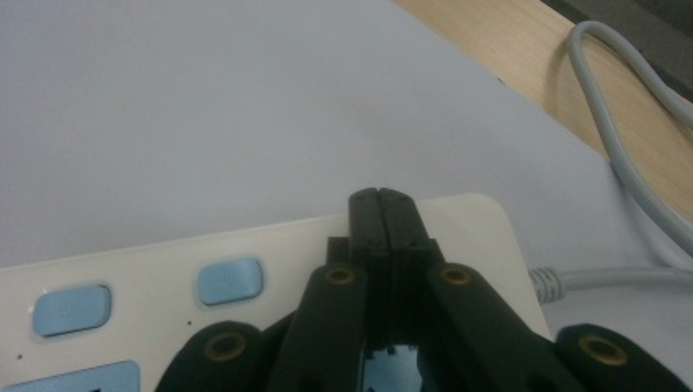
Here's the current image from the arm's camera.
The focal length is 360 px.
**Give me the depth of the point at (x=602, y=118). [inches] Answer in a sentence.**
From the viewpoint of this photo, the point at (x=602, y=118) is 7.0 inches away.

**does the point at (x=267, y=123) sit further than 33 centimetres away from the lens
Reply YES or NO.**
NO

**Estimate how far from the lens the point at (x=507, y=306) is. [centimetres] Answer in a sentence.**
The point at (x=507, y=306) appears at a camera distance of 6.3 centimetres.

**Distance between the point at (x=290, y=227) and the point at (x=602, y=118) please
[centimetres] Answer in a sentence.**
A straight line from the point at (x=290, y=227) to the point at (x=602, y=118) would be 16.9 centimetres long.

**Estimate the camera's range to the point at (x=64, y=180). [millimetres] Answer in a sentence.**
The camera sees the point at (x=64, y=180) at a depth of 140 millimetres.

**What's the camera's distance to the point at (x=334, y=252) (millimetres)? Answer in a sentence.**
From the viewpoint of this photo, the point at (x=334, y=252) is 97 millimetres away.

